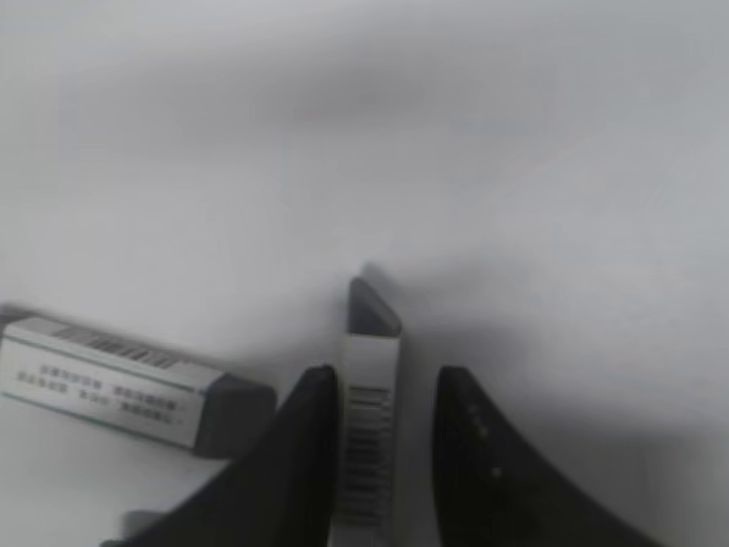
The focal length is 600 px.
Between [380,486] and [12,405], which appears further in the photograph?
[12,405]

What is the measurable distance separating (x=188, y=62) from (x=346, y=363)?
2.76 inches

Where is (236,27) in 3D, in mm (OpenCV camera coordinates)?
(-26, -50, 122)

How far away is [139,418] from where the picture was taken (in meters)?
0.120

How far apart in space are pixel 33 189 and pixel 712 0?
5.56 inches

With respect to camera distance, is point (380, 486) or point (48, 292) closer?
point (380, 486)

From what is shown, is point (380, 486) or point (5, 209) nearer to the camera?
point (380, 486)

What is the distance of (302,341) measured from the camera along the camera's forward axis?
125 mm

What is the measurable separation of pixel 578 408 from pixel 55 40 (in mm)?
131

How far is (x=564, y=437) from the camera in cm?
12.1

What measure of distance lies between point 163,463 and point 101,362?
1.02 inches

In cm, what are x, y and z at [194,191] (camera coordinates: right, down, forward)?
(-3.5, -1.7, 12.5)

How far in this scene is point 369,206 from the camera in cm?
12.2

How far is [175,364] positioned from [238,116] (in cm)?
5.3

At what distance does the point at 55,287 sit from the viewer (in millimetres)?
130

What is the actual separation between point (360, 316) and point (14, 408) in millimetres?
81

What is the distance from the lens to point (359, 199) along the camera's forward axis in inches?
4.80

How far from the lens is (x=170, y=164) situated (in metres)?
0.126

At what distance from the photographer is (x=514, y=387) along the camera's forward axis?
0.121 meters

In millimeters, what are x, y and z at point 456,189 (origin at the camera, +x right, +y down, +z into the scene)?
(18, -17, 119)

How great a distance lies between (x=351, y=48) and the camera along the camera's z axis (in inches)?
4.71
